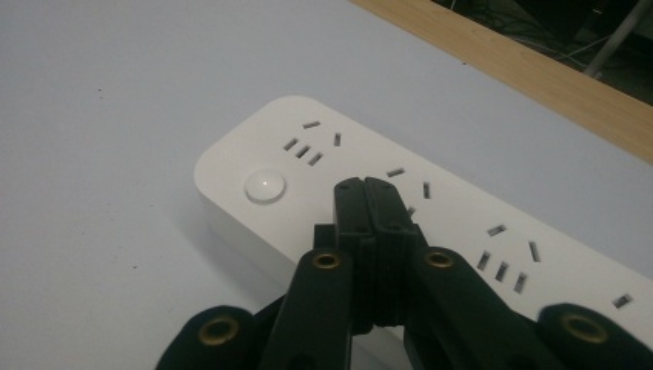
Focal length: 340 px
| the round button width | 15 mm |
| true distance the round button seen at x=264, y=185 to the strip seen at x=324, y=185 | 22 mm |
